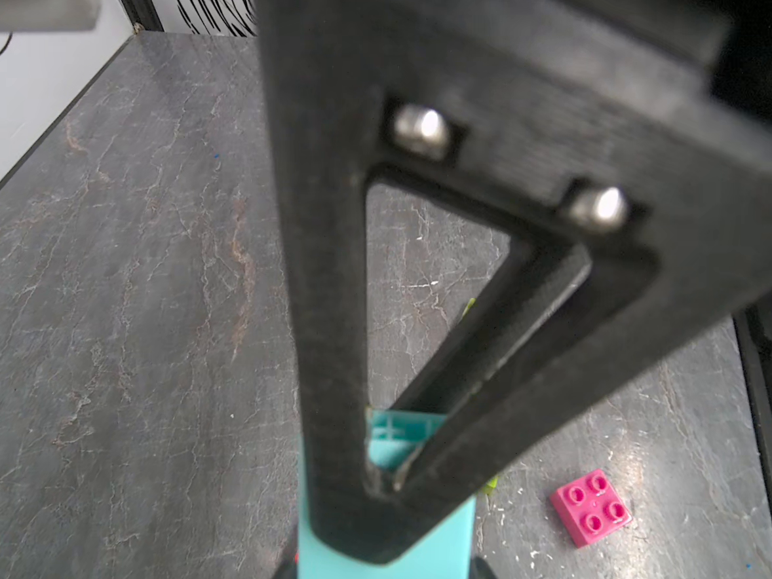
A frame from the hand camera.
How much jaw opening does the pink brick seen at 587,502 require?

3.6 centimeters

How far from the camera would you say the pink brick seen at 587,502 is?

26.3 centimeters

